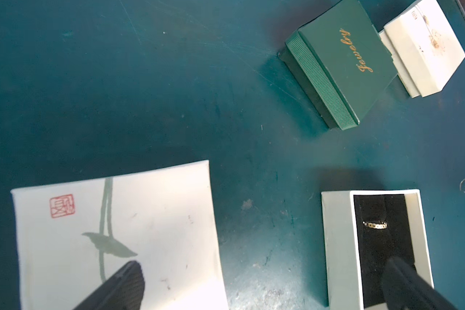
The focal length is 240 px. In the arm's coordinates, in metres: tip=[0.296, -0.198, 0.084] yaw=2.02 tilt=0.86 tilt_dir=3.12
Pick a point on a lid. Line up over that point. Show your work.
Lid: pixel (145, 218)
Spot straight below the gripper: (223, 238)
Gap right in the image: about -0.041 m
Gap up in the image: about 0.011 m
Image right, in the arm's axes = (cos(yaw), sin(yaw)) = (cos(2.02), sin(2.02)) = (-0.434, 0.901)
Image up, in the arm's axes = (-sin(yaw), cos(yaw)) = (-0.901, -0.434)
Move = gap right * image right + gap up * image up = -0.041 * (-0.434, 0.901) + 0.011 * (-0.901, -0.434) = (0.008, -0.042) m
Target = tip + move = (0.296, -0.198) + (0.008, -0.042) = (0.304, -0.240) m
Length of the move = sqrt(0.008^2 + (-0.042)^2) = 0.043 m
Lined up before the move (within 0.02 m)? 0.043 >= 0.02, so no
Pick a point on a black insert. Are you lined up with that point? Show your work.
Black insert: pixel (382, 252)
Spot straight below the gripper: (223, 238)
Gap right in the image: about 0.137 m
Gap up in the image: about -0.022 m
Image right, in the arm's axes = (cos(yaw), sin(yaw)) = (cos(2.02), sin(2.02)) = (-0.434, 0.901)
Image up, in the arm's axes = (-sin(yaw), cos(yaw)) = (-0.901, -0.434)
Move = gap right * image right + gap up * image up = 0.137 * (-0.434, 0.901) + (-0.022) * (-0.901, -0.434) = (-0.040, 0.133) m
Target = tip + move = (0.296, -0.198) + (-0.040, 0.133) = (0.256, -0.065) m
Length of the move = sqrt((-0.040)^2 + 0.133^2) = 0.139 m
Lined up (within 0.02 m)? 0.139 >= 0.02, so no
